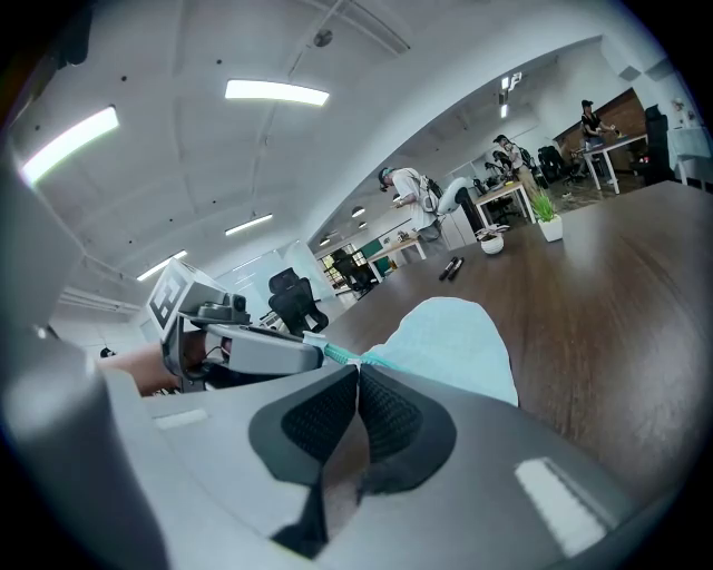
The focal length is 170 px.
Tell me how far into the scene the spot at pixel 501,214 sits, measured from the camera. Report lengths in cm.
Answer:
Approx. 282.9 cm
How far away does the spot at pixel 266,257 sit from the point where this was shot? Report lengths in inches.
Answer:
Approx. 186.1 in
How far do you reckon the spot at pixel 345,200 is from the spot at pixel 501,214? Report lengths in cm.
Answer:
Approx. 352.0 cm
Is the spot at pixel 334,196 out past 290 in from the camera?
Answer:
No
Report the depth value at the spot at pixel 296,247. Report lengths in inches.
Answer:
Approx. 210.8 in
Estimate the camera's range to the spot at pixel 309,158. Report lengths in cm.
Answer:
Approx. 344.6 cm
